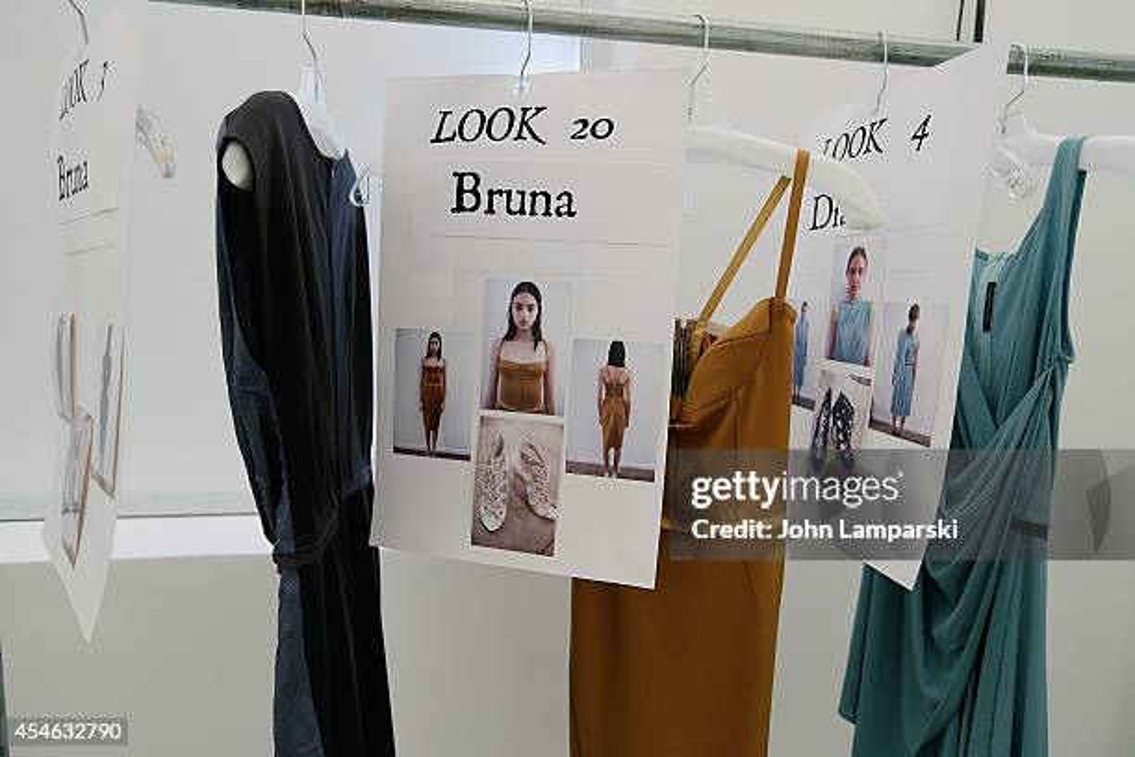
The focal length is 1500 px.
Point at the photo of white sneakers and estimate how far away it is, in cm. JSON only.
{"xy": [516, 485], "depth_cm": 131.3}
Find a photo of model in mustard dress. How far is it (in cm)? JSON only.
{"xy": [614, 407], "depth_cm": 129.1}
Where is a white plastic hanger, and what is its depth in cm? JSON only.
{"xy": [777, 158], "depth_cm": 138.5}
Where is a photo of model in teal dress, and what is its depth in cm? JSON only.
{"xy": [904, 372], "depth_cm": 136.2}
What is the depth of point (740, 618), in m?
1.44
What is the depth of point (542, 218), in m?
1.29
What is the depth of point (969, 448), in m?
1.51
